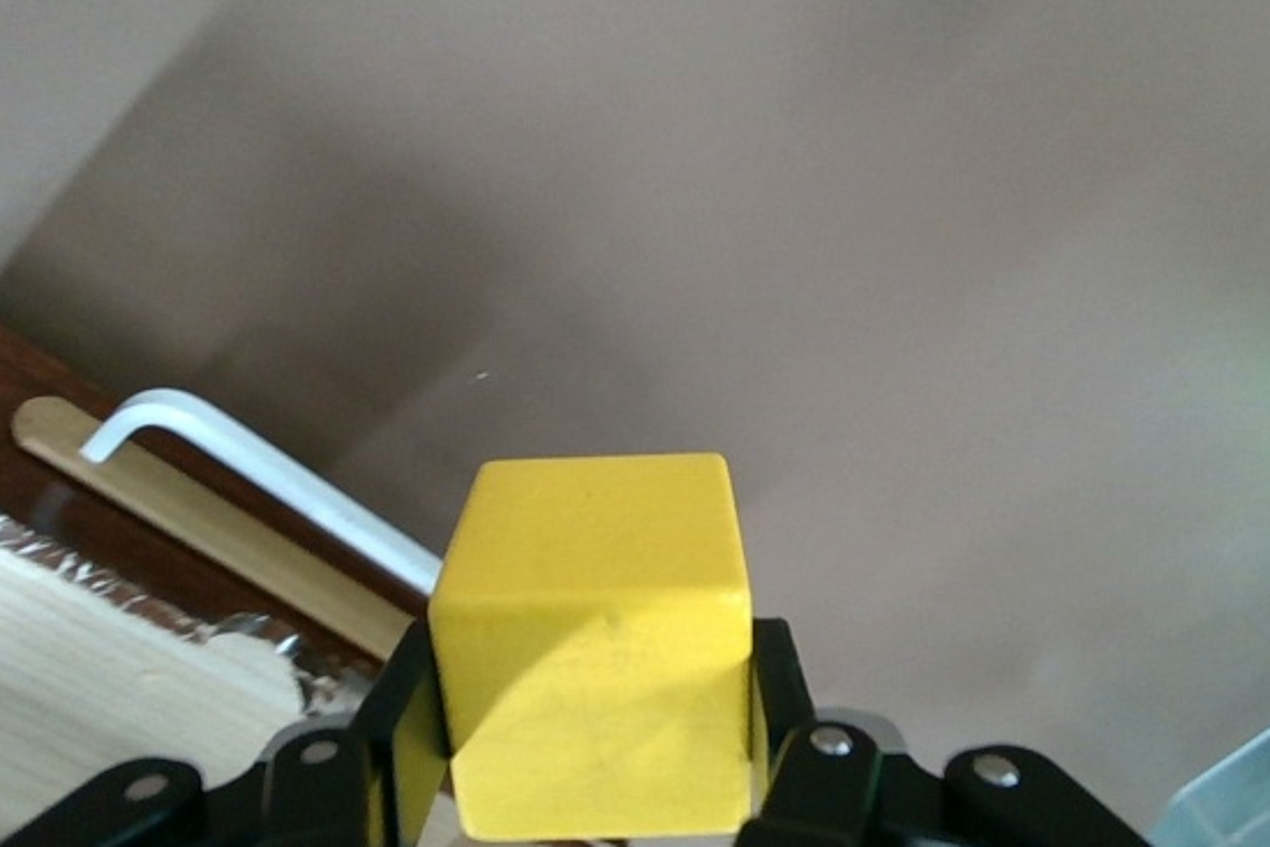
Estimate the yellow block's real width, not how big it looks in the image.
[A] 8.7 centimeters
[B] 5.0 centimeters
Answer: [B] 5.0 centimeters
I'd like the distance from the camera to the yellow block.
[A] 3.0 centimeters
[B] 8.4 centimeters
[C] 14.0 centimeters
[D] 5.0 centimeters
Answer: [C] 14.0 centimeters
